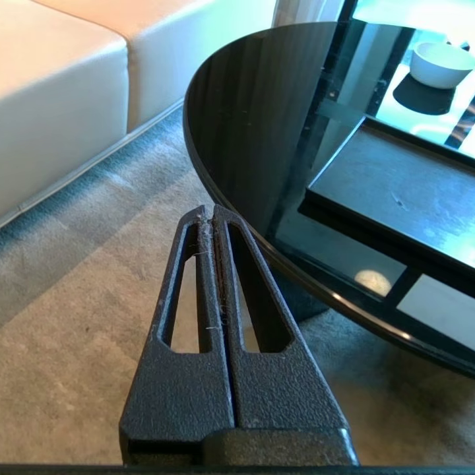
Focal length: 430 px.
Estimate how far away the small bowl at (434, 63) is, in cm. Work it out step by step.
Real span ≈ 10.4 cm
Opposite edges: (412, 56), (467, 74)
Span in the image = √((467 - 412)² + (74 - 56)²) = 58 px
Depth = focal length × real span / span in the image = 430 × 10.4 / 58 = 77.1 cm
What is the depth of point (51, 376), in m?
0.845
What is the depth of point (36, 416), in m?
0.787
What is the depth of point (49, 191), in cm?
103.0
